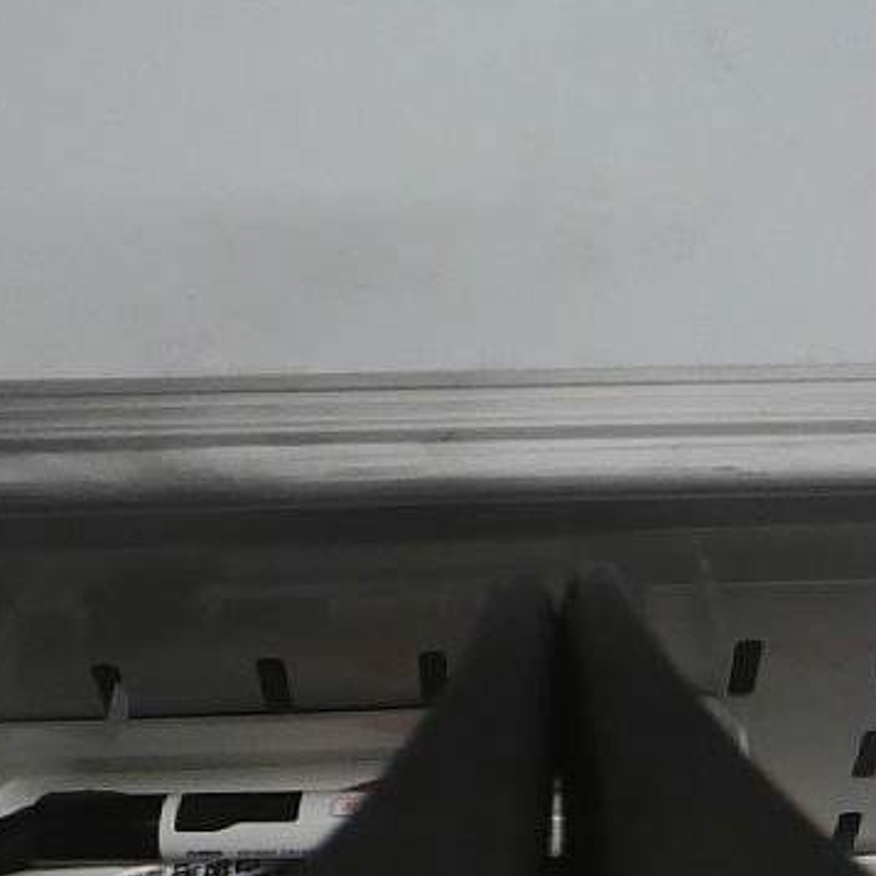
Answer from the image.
1. A shout from the camera bounces off each object. Which of the rail @ x=555, y=428 or the black marker @ x=141, y=830 sends its echo back slower?
The black marker.
2. Reading the picture like a line of English text, which of the black marker @ x=141, y=830 or the rail @ x=555, y=428 would you reach first?
The black marker.
3. A pointer held at the rail @ x=555, y=428 should indicate the black marker @ x=141, y=830. Which way in the image does it aim horizontally, right or left?
Left.
4. Ranking the objects by how close they appear to the image's bottom edge, closest first, does the rail @ x=555, y=428 rank above the black marker @ x=141, y=830?
No.
